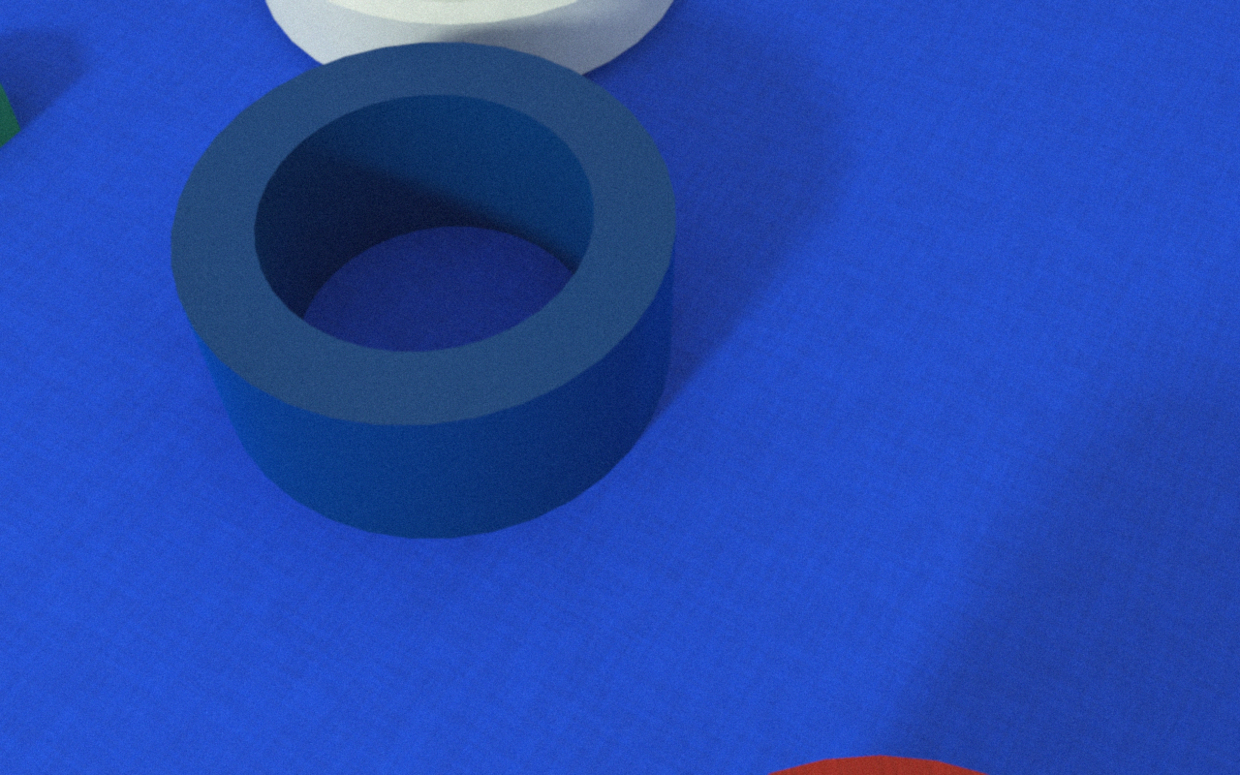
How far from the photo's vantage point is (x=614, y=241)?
0.316 meters

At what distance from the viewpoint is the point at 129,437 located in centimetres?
34.4

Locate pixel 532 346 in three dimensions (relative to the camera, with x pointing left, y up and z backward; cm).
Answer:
(1.8, 0.9, -30.0)

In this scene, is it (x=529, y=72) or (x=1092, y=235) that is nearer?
(x=529, y=72)

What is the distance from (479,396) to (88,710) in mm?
109

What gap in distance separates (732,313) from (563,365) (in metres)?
0.080

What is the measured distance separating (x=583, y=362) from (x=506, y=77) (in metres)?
0.087

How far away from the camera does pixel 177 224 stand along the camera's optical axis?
0.319 metres

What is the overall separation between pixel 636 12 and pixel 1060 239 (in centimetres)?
13.4

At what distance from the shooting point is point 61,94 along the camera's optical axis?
410 millimetres

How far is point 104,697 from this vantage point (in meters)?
0.307

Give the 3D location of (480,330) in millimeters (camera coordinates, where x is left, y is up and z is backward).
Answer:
(35, 14, -362)

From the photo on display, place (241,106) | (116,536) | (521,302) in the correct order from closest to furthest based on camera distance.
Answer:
(116,536) < (521,302) < (241,106)

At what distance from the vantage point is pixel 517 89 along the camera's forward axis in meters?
0.343

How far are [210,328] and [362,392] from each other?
0.038m

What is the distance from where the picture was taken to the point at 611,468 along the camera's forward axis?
13.31 inches

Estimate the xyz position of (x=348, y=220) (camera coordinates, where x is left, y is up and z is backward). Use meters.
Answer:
(0.069, 0.043, -0.364)

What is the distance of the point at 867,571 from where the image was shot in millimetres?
323

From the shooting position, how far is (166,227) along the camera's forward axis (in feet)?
1.253

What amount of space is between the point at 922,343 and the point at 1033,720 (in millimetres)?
100

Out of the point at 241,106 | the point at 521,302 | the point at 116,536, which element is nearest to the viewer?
the point at 116,536

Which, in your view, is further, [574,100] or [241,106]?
[241,106]
